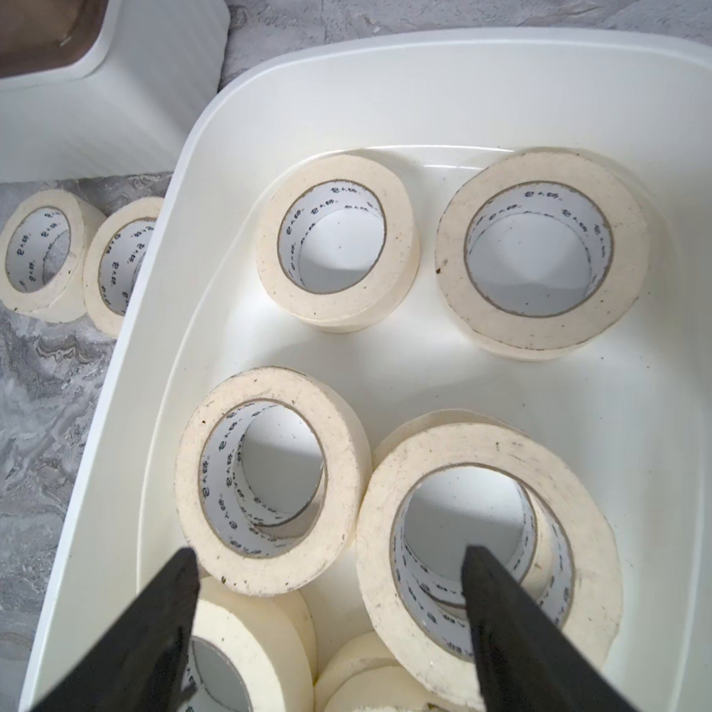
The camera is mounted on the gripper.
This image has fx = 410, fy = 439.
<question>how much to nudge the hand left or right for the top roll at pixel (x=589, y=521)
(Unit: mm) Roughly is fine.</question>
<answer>112 mm right</answer>
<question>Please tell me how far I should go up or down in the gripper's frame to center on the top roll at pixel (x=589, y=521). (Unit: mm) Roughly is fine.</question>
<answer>59 mm down</answer>
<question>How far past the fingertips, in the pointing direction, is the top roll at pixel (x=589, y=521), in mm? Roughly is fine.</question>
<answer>~66 mm</answer>
